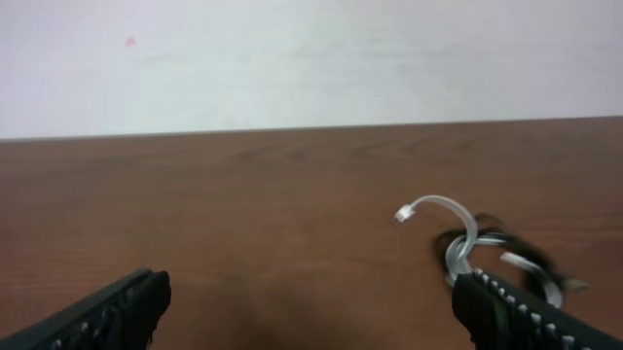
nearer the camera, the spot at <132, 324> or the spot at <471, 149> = the spot at <132, 324>
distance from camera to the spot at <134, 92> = 54.0 cm
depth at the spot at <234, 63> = 53.5 cm
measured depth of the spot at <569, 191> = 47.4 cm
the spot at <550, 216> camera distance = 42.7 cm
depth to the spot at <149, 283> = 9.0 cm
